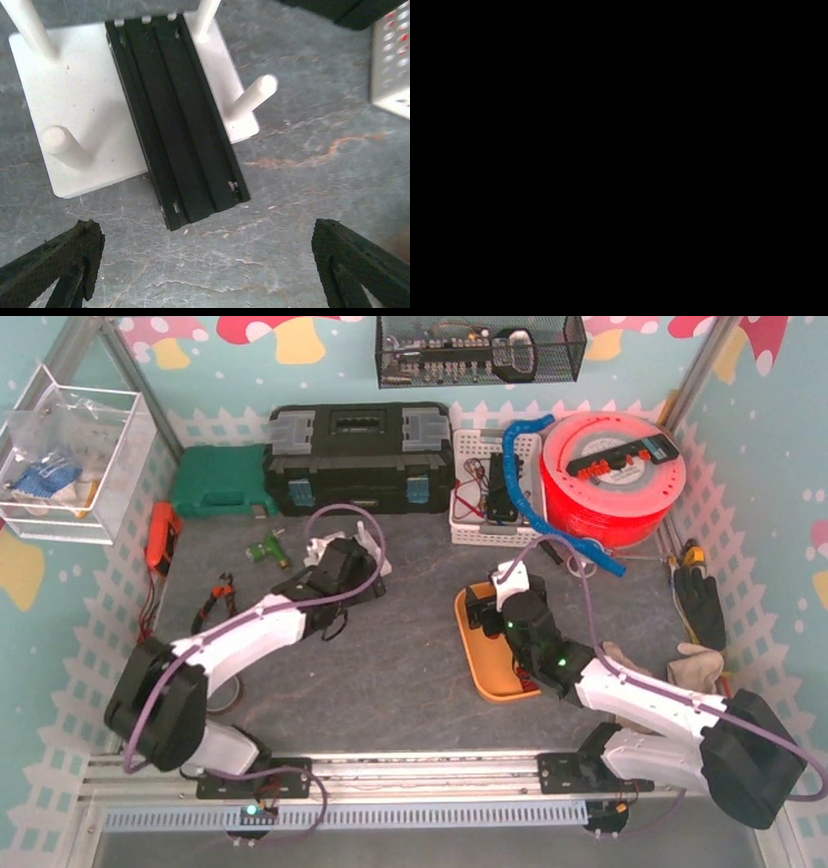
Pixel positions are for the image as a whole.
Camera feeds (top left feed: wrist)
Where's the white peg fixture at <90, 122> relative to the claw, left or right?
Left.

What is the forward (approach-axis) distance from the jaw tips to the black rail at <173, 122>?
About 9.5 centimetres along the axis.

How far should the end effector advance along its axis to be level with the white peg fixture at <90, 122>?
Something like 9.5 centimetres.

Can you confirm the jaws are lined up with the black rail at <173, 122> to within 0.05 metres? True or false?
True

